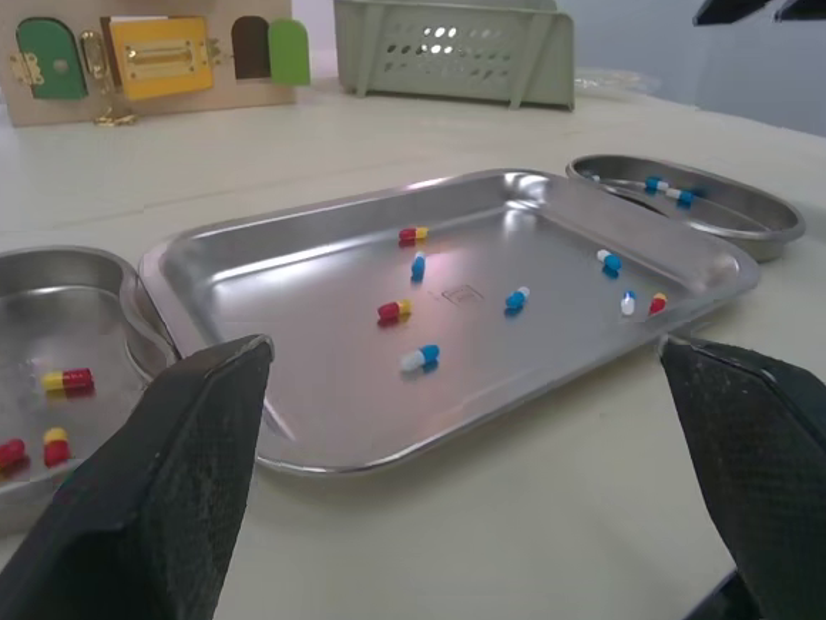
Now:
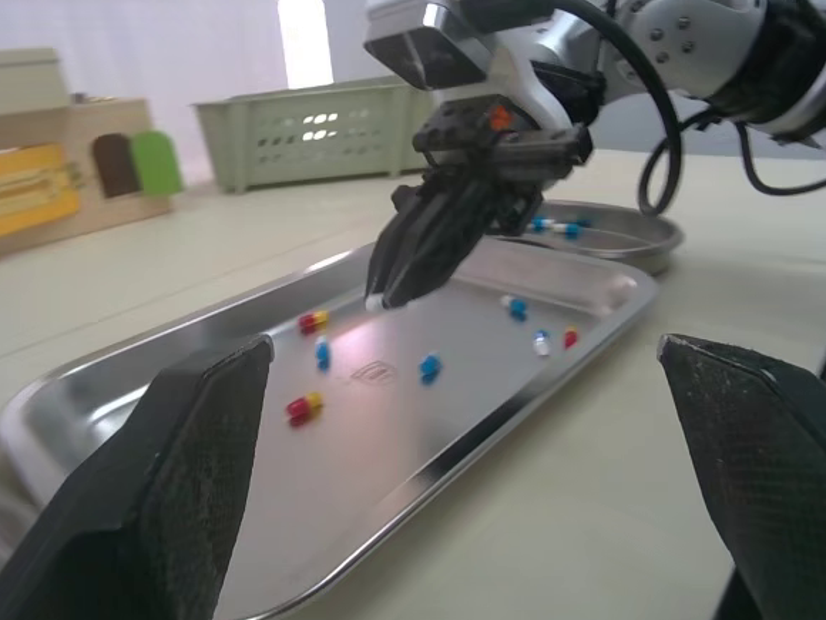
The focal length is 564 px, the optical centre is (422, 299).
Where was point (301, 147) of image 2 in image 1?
[428, 60]
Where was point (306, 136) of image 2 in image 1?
[435, 49]
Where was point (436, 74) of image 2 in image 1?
moved
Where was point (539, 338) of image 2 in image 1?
[626, 298]
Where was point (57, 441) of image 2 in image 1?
[184, 293]
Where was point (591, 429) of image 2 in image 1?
[656, 393]
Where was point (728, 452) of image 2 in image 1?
on the gripper
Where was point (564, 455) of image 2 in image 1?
[625, 409]
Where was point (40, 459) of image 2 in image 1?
[173, 305]
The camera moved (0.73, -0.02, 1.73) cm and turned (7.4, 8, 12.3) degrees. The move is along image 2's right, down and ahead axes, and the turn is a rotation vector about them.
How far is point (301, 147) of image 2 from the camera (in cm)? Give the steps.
Same point in image 1: (428, 60)
Lens distortion: small
With the camera's turn undone = (428, 60) rotated by (-7.4, -8, -12.3) degrees = (309, 151)
Parallax in x = 309 - 301 = 8 px, too small to triangulate
Depth ~ 71.8 cm
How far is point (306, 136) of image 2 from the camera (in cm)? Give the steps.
Same point in image 1: (435, 49)
Lens distortion: small
With the camera's turn undone = (435, 49) rotated by (-7.4, -8, -12.3) degrees = (313, 140)
Parallax in x = 313 - 306 = 7 px, too small to triangulate
Depth ~ 71.2 cm
